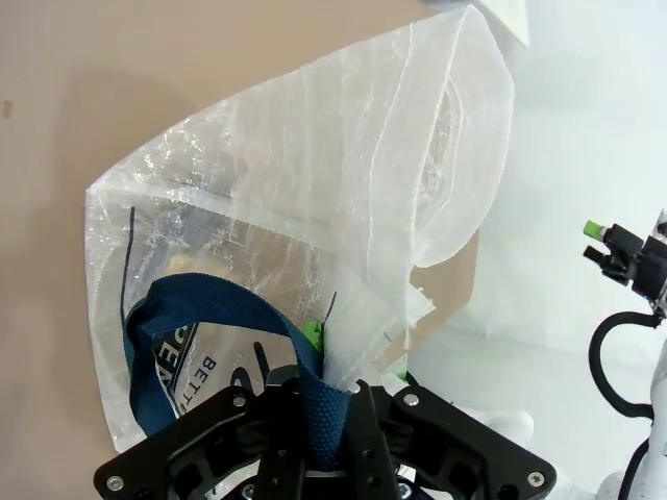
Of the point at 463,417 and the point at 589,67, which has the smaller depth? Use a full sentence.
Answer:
Of the point at 463,417 and the point at 589,67, the shallower in depth is the point at 463,417.
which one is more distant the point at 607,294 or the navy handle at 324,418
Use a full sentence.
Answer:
In terms of distance to the camera, between the point at 607,294 and the navy handle at 324,418 the larger belongs to the point at 607,294.
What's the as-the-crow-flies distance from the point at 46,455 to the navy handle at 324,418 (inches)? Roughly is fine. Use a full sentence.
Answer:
distance from the point at 46,455 to the navy handle at 324,418 is roughly 12 inches
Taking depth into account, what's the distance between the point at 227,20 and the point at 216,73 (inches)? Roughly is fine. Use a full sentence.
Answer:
distance from the point at 227,20 to the point at 216,73 is roughly 2 inches
